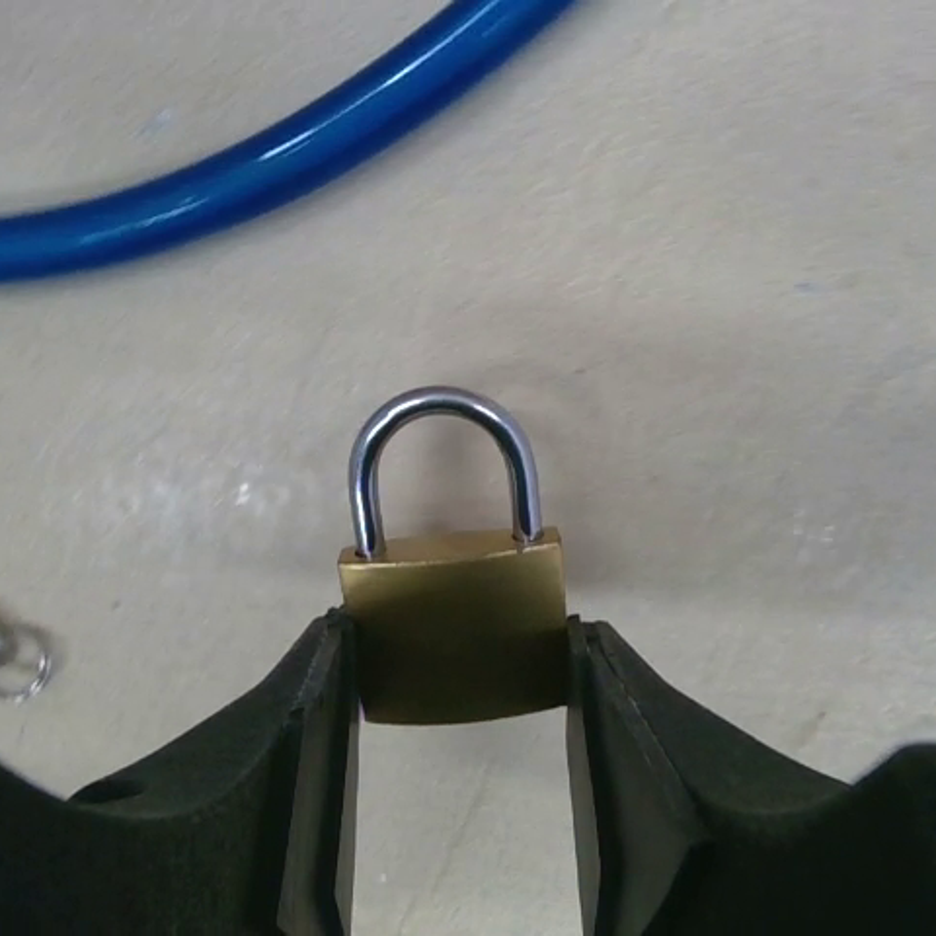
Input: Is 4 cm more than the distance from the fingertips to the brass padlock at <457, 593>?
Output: Yes
